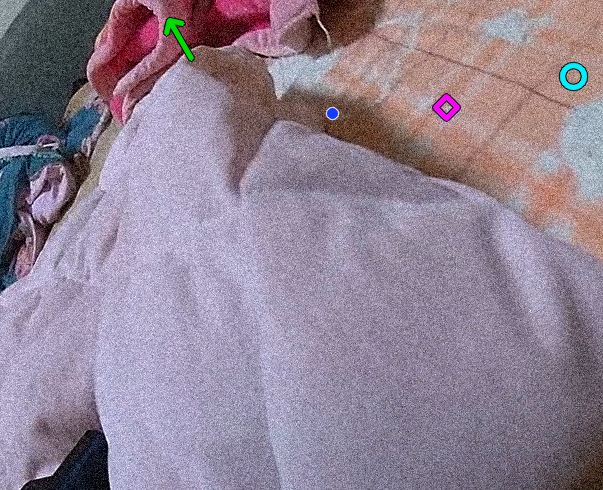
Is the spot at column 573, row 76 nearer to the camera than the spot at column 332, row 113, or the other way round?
spot at column 573, row 76
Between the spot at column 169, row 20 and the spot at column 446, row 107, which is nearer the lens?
spot at column 446, row 107
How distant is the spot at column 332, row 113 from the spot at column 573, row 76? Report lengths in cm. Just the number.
13.9
